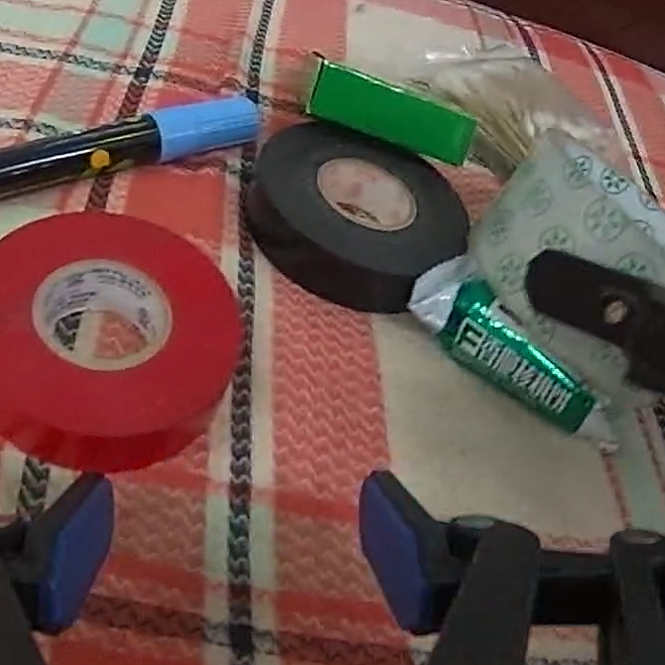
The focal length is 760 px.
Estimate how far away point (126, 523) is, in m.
0.174
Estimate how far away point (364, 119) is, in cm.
26.2
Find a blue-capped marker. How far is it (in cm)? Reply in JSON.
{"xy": [201, 126], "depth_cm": 25.9}
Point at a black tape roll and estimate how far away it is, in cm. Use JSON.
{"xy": [346, 213], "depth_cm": 24.5}
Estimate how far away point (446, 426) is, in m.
0.215
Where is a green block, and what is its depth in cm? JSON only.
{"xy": [352, 99], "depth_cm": 25.9}
